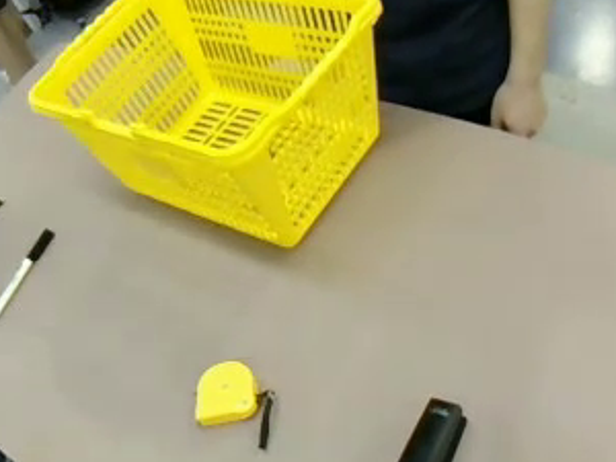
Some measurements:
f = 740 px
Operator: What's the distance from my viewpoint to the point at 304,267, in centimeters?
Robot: about 78.4 centimeters
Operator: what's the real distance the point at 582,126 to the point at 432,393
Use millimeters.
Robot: about 1615 millimeters
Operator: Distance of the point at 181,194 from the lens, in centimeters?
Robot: about 83.6 centimeters
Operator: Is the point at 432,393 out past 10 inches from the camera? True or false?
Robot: true
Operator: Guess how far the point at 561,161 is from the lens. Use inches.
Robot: about 30.5 inches
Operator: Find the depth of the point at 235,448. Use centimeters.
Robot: about 67.4 centimeters
